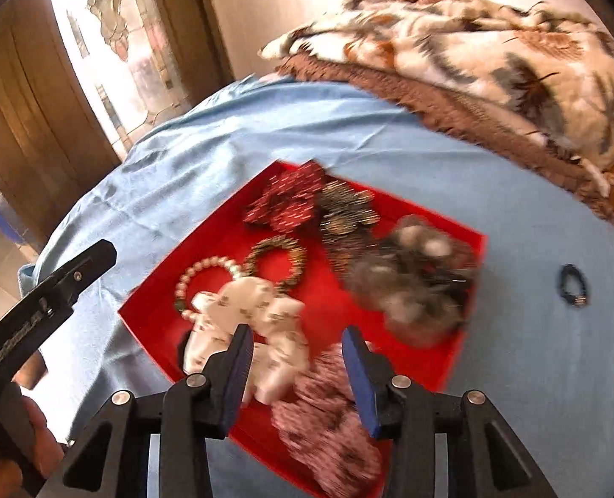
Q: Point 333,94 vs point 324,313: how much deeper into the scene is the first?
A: 25.3 cm
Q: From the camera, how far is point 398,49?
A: 33.4 cm
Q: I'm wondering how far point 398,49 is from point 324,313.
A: 44.7 cm
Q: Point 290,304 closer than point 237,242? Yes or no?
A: yes
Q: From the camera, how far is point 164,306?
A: 20.9 cm
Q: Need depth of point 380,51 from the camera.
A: 35.1 cm
